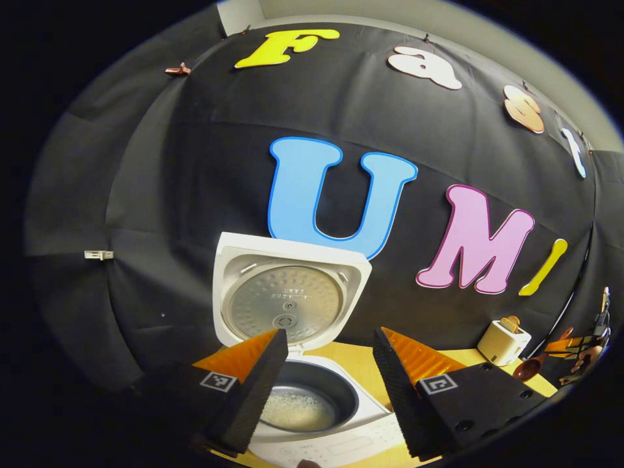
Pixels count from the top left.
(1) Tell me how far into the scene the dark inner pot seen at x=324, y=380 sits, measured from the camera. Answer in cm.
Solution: 31.6 centimeters
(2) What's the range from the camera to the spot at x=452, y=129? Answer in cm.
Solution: 37.7 centimeters
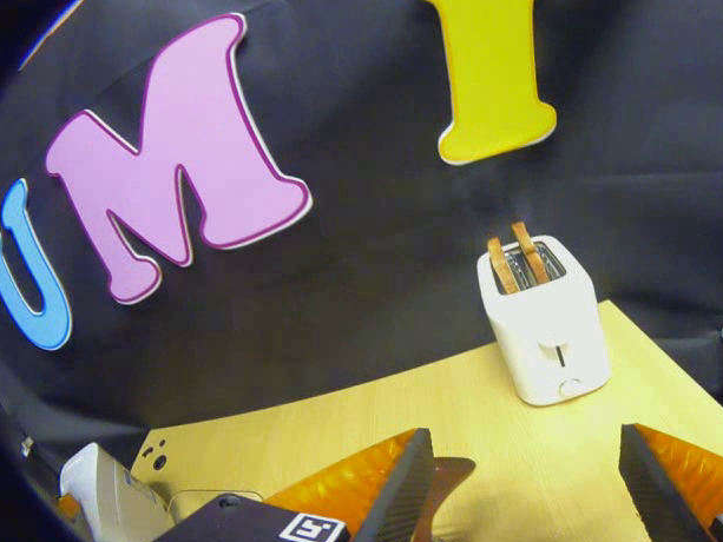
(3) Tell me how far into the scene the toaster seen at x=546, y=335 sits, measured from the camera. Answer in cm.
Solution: 34.3 centimeters
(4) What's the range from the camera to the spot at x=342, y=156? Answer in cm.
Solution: 41.8 centimeters
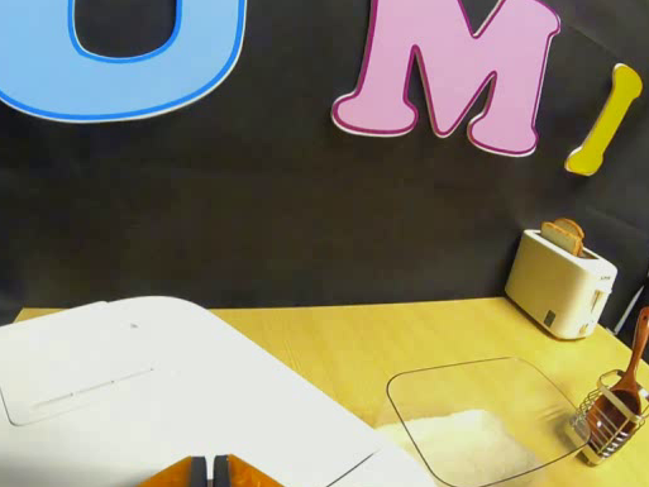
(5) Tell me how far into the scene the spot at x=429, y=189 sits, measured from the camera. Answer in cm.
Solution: 58.5 centimeters
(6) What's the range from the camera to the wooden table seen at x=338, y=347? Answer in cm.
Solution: 58.1 centimeters
